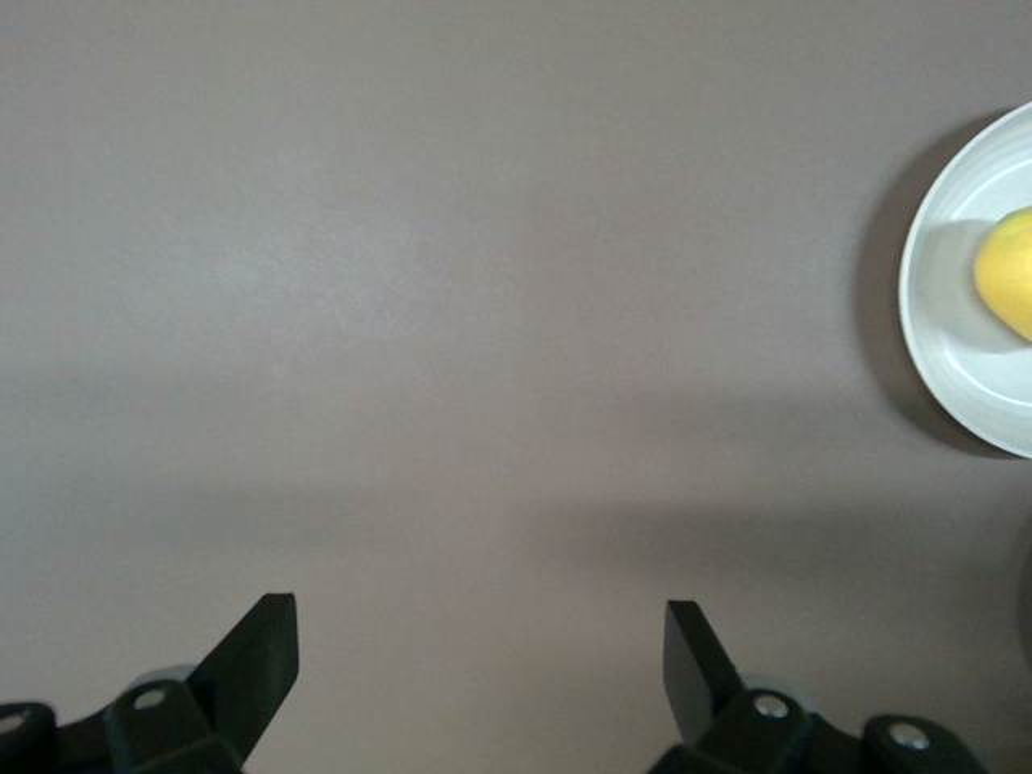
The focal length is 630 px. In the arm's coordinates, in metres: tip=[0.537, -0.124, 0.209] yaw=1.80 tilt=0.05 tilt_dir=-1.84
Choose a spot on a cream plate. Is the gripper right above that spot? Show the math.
Cream plate: at (973, 362)
Where the gripper would land: (521, 475)
Gap right in the image ≈ 0.257 m
Gap up in the image ≈ 0.063 m
Image right, in the arm's axes = (cos(yaw), sin(yaw)) = (cos(1.80), sin(1.80)) = (-0.227, 0.974)
Image up, in the arm's axes = (-sin(yaw), cos(yaw)) = (-0.974, -0.227)
Move = gap right × image right + gap up × image up = 0.257 × (-0.227, 0.974) + 0.063 × (-0.974, -0.227) = (-0.120, 0.236) m
New position = tip + move = (0.537, -0.124) + (-0.120, 0.236) = (0.417, 0.112) m
Distance to move = √((-0.120)² + 0.236²) = 0.265 m
Lined up (within 0.02 m)? 0.265 ≥ 0.02, so no
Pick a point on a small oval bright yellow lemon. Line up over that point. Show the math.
Small oval bright yellow lemon: at (1005, 257)
Where the gripper would land: (521, 475)
Gap right in the image ≈ 0.246 m
Gap up in the image ≈ 0.116 m
Image right, in the arm's axes = (cos(yaw), sin(yaw)) = (cos(1.80), sin(1.80)) = (-0.227, 0.974)
Image up, in the arm's axes = (-sin(yaw), cos(yaw)) = (-0.974, -0.227)
Move = gap right × image right + gap up × image up = 0.246 × (-0.227, 0.974) + 0.116 × (-0.974, -0.227) = (-0.169, 0.213) m
New position = tip + move = (0.537, -0.124) + (-0.169, 0.213) = (0.368, 0.089) m
Distance to move = √((-0.169)² + 0.213²) = 0.272 m
Lined up before the move (within 0.02 m)? 0.272 ≥ 0.02, so no
